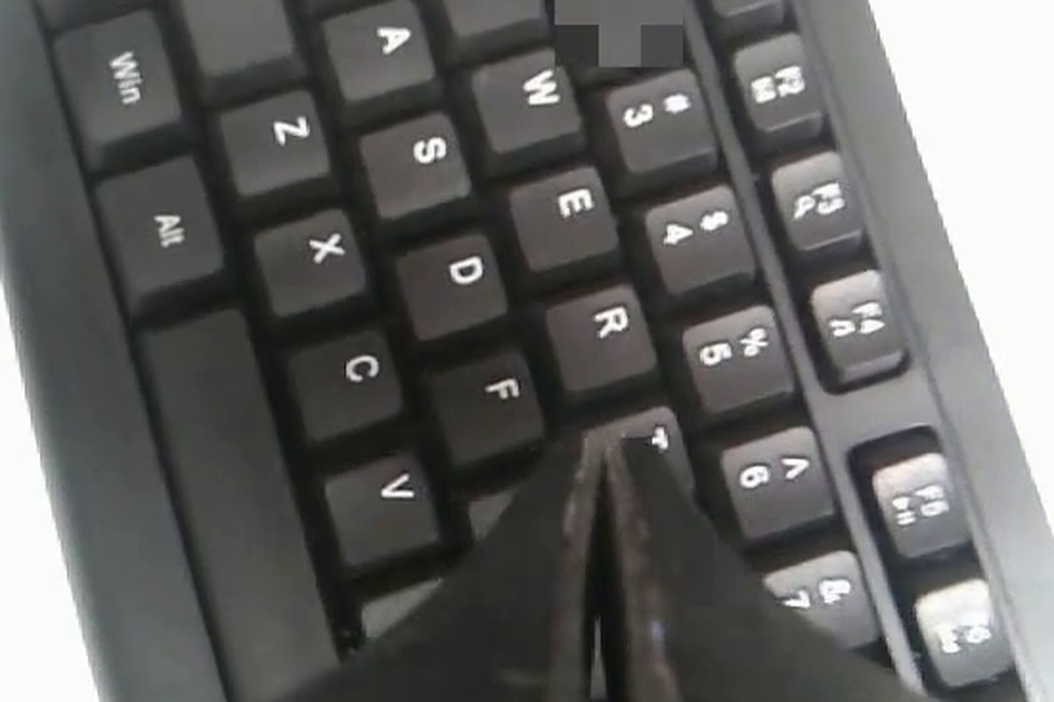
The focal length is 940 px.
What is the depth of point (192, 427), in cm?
14.0
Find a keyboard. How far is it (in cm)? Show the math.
Location: (354, 226)
Endpoints: (18, 330), (978, 330)
Size in the image = 978 - 18 = 960 px
Real size ≈ 14.7 cm
Depth = focal length * real size / size in the image = 940 * 14.7 / 960 = 14.4 cm
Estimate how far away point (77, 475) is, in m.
0.142
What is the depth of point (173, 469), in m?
0.140
